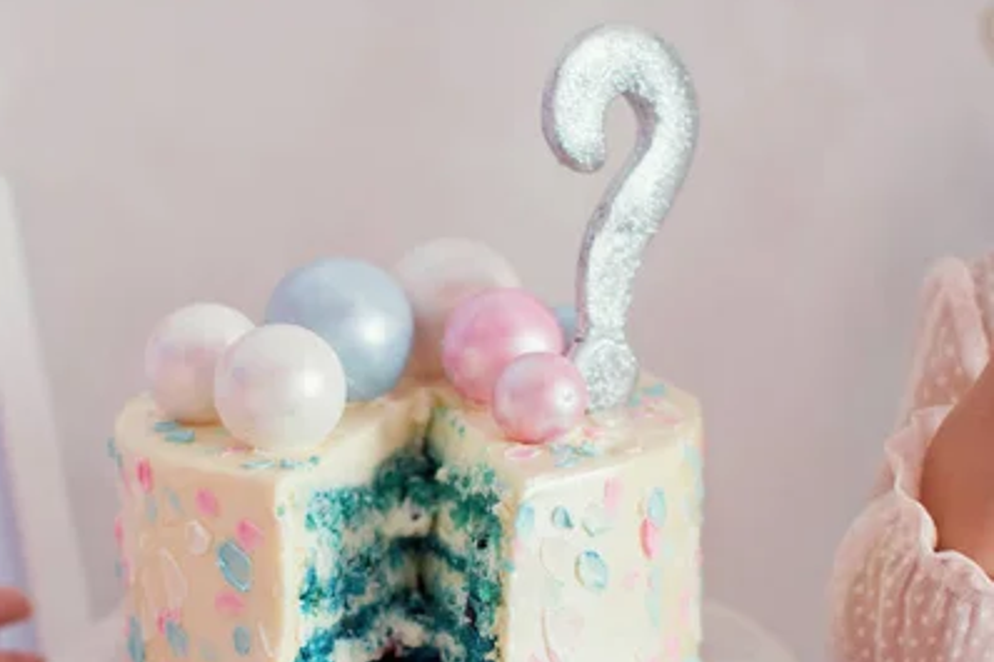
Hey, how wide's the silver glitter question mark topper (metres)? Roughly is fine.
0.04 m

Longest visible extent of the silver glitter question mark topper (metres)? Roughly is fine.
0.12 m

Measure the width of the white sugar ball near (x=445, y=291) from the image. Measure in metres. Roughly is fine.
0.04 m

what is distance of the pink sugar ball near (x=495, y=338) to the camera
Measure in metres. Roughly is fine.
0.79 m

